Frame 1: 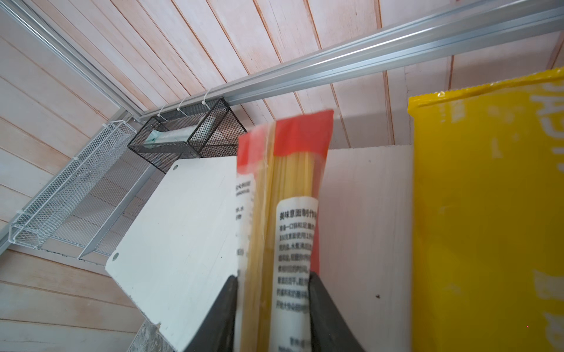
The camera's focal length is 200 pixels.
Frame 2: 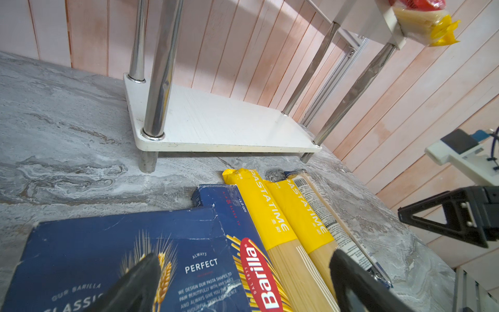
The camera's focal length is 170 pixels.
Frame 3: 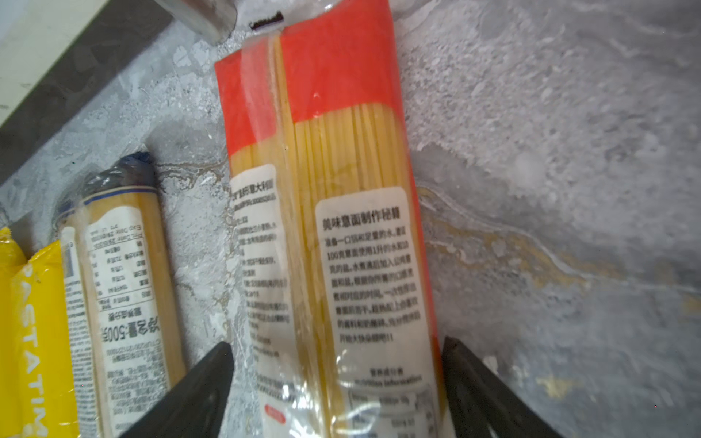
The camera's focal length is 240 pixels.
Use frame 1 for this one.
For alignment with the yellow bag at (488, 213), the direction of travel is right.
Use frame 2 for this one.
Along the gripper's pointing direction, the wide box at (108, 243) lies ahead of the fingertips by 32 mm.
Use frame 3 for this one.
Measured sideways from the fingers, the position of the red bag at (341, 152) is 5 mm right.
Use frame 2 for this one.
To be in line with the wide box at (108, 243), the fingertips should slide 102 mm left.
